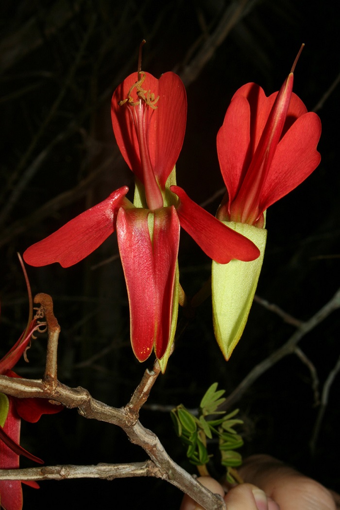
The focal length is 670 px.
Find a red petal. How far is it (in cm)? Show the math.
Location: (148, 275)
Edges: (145, 210), (148, 355)
Size in the image = sqrt((148 - 145)^2 + (355 - 210)^2) = 145 px
True size: about 3.5 cm
Distance from the camera = focal length * true size / size in the image = 670 * 3.5 / 145 = 16.2 cm
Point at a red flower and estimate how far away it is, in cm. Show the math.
Location: (147, 213)
Edges: (142, 360), (150, 74)
Size in the image = sqrt((150 - 142)^2 + (360 - 74)^2) = 286 px
True size: about 7.1 cm
Distance from the camera = focal length * true size / size in the image = 670 * 7.1 / 286 = 16.6 cm
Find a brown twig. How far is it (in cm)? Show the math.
Location: (50, 339)
Edges: (46, 294), (53, 388)
Size in the image = sqrt((53 - 46)^2 + (388 - 294)^2) = 94 px
True size: about 2.1 cm
Distance from the camera = focal length * true size / size in the image = 670 * 2.1 / 94 = 15.0 cm
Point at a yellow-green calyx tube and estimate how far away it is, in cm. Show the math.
Location: (235, 289)
Edges: (226, 359), (249, 225)
Size in the image = sqrt((249 - 226)^2 + (359 - 225)^2) = 136 px
True size: about 3.4 cm
Distance from the camera = focal length * true size / size in the image = 670 * 3.4 / 136 = 16.8 cm
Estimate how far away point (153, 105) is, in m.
0.17
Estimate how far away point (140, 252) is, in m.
0.17
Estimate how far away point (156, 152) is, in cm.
18.3
